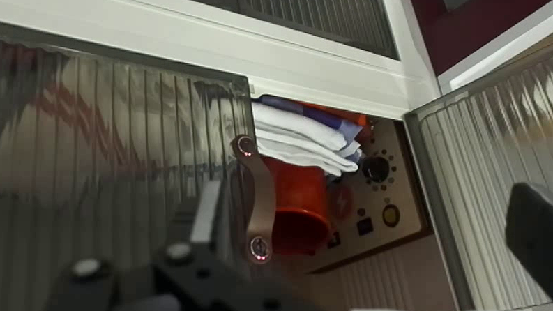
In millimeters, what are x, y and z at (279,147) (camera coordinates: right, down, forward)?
(2, -7, 462)

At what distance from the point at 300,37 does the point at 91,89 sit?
0.207 m

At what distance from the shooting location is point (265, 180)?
1.128 feet

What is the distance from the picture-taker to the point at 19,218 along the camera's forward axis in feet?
0.874

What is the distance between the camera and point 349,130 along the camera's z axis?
491 millimetres

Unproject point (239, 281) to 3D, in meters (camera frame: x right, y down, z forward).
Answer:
(-0.007, 0.025, 0.102)

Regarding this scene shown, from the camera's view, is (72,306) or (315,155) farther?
(315,155)

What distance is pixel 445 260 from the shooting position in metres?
0.452

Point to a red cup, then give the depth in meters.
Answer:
(301,189), 0.489 meters

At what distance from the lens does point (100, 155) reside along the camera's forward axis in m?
0.304

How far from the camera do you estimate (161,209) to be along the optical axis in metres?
0.312

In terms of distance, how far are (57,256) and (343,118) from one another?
0.297 m

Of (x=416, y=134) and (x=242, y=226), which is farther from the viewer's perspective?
(x=416, y=134)

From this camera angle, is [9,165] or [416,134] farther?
[416,134]

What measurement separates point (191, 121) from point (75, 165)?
8.6 cm

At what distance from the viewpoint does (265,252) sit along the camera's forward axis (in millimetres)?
332

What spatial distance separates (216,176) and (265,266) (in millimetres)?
67

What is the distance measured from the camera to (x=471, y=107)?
0.468 m
